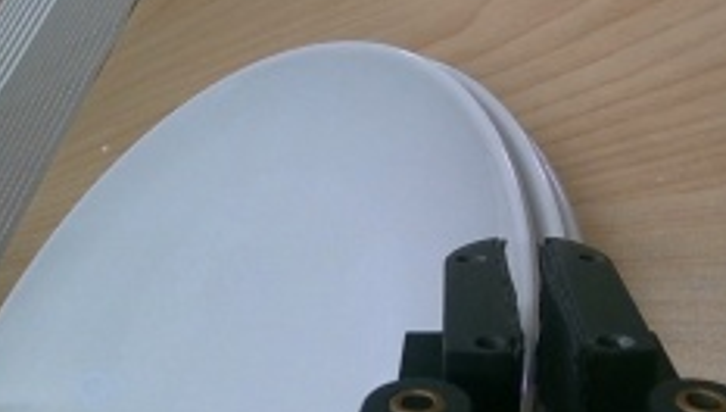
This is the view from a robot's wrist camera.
### Let me know the depth of the surface at 1,254. I need it in millimeters.
362 millimetres

### Which of these two is further from the camera: the surface at 562,42, the surface at 609,298?
the surface at 562,42

### Verify: the surface at 63,48 has smaller depth from the camera than the surface at 313,248.
no

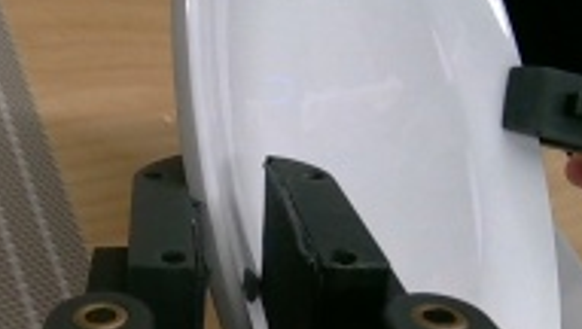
### Let me know the depth of the surface at 388,16. I need it in millimeters.
220 millimetres

### Which of these two is further from the camera: the surface at 190,196, the surface at 540,74?
the surface at 540,74

### Verify: the surface at 464,187 has smaller depth from the camera than the surface at 205,102.
no

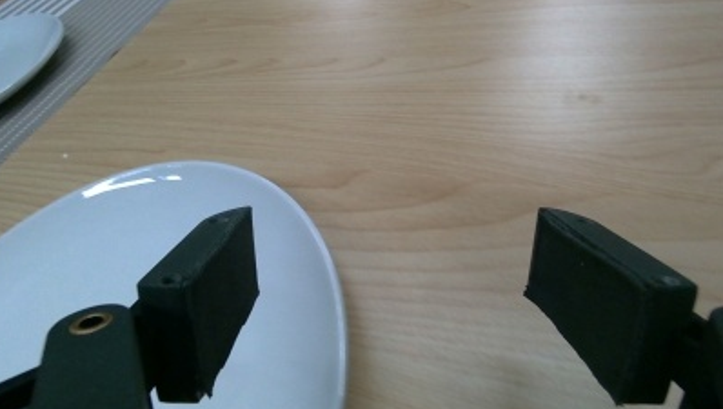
### Let me know the depth of the surface at 485,404. I need it in millimeters.
129 millimetres

### Which of these two is further from the camera: the surface at 367,115, the surface at 193,102?
the surface at 193,102

### Verify: the surface at 356,380 has smaller depth from the camera than the surface at 478,199.
yes

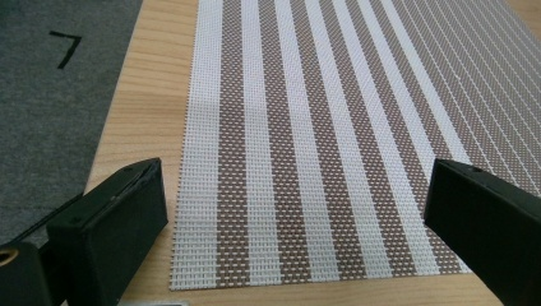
### Let me know the depth of the surface at 230,152. I need it in millimeters.
118 millimetres

### Verify: the surface at 46,160 has smaller depth from the camera than the surface at 229,51.
no

